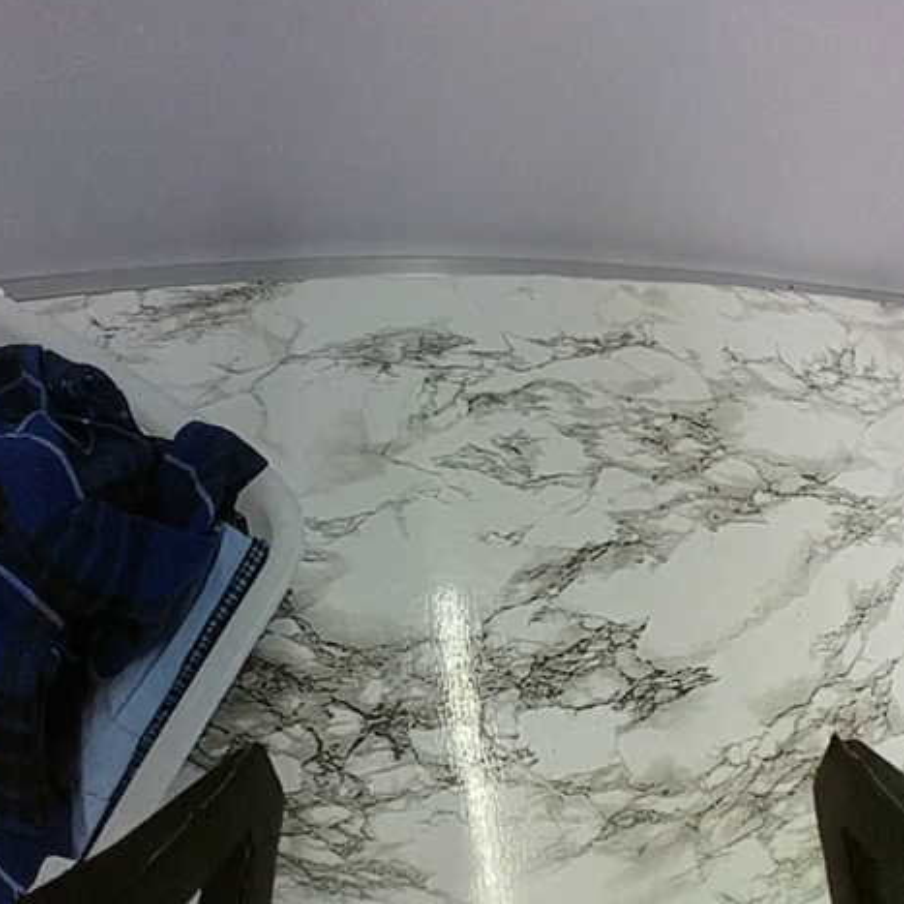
[request] The plaid shirt at (62,541), relative to the gripper: left side or right side? Answer in a sentence.
[reply] Aligning the TCP with the plaid shirt at (62,541) requires a shift to the left.
[request] Quick check: fingertips to the plaid shirt at (62,541), along the approach axis, how far? Answer in a sentence.
[reply] For the fingertips to be even with the plaid shirt at (62,541), the arm must advance 7.1 centimetres.
